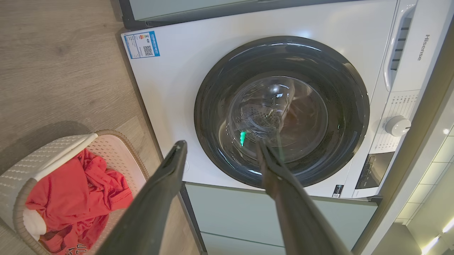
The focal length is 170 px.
Input: need width of the white control dial
Output: 54 millimetres
Input: I'd like the distance from the camera to the white control dial.
Output: 429 millimetres
